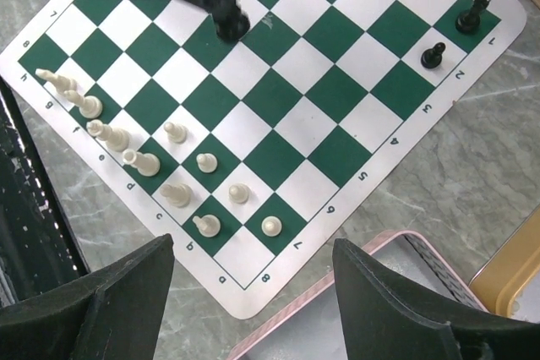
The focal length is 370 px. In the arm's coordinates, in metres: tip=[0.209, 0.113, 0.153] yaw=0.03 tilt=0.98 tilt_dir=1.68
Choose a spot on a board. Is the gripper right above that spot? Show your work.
Board: at (309, 103)
Going straight down, the gripper lands at: (280, 243)
Error right in the image ~ 0.024 m
Error up in the image ~ 0.114 m
Image right, in the arm's axes = (cos(yaw), sin(yaw)) = (cos(0.03), sin(0.03)) = (1.000, 0.030)
Image up, in the arm's axes = (-sin(yaw), cos(yaw)) = (-0.030, 1.000)
Move = error right * image right + error up * image up = 0.024 * (1.000, 0.030) + 0.114 * (-0.030, 1.000) = (0.021, 0.115) m
Goal = tip + move = (0.209, 0.113) + (0.021, 0.115) = (0.230, 0.228) m
Distance to move = sqrt(0.021**2 + 0.115**2) = 0.117 m
Lined up (within 0.02 m)? 0.117 >= 0.02, so no
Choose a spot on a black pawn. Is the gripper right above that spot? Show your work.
Black pawn: at (431, 58)
Going straight down, the gripper lands at: (280, 243)
Error right in the image ~ 0.119 m
Error up in the image ~ 0.144 m
Image right, in the arm's axes = (cos(yaw), sin(yaw)) = (cos(0.03), sin(0.03)) = (1.000, 0.030)
Image up, in the arm's axes = (-sin(yaw), cos(yaw)) = (-0.030, 1.000)
Move = error right * image right + error up * image up = 0.119 * (1.000, 0.030) + 0.144 * (-0.030, 1.000) = (0.115, 0.148) m
Goal = tip + move = (0.209, 0.113) + (0.115, 0.148) = (0.324, 0.261) m
Distance to move = sqrt(0.115**2 + 0.148**2) = 0.187 m
Lined up (within 0.02 m)? 0.187 >= 0.02, so no
